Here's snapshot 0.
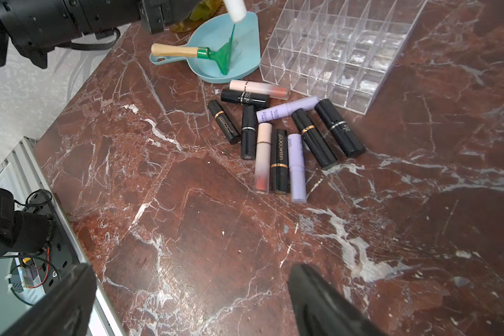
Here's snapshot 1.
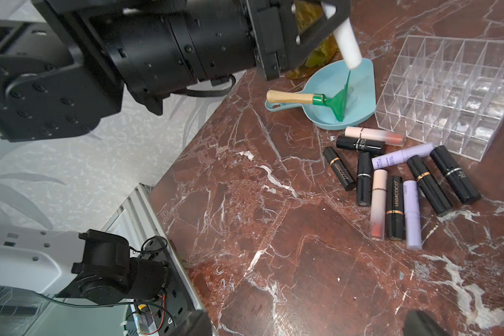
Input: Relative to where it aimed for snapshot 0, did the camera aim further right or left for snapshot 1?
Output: Left
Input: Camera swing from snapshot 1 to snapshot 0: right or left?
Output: Right
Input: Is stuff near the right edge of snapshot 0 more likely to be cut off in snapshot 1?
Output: Yes
